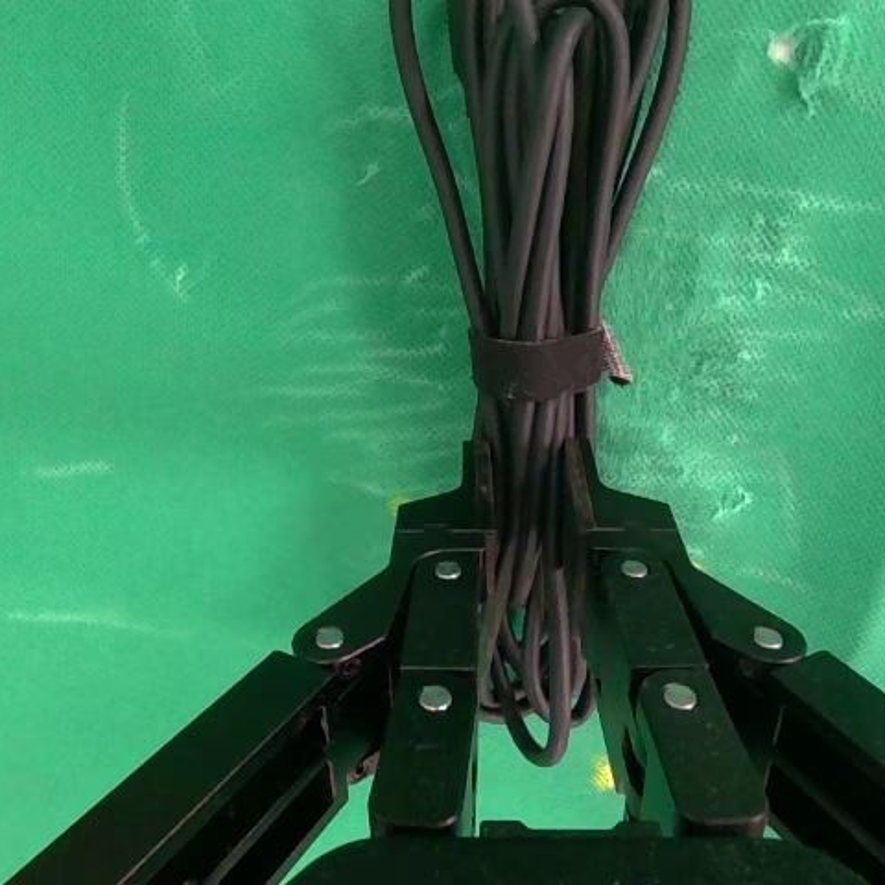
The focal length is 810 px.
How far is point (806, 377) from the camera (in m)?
0.178
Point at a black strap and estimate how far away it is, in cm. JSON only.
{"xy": [524, 369], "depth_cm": 14.2}
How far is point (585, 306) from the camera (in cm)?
14.3
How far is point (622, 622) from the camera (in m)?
0.110
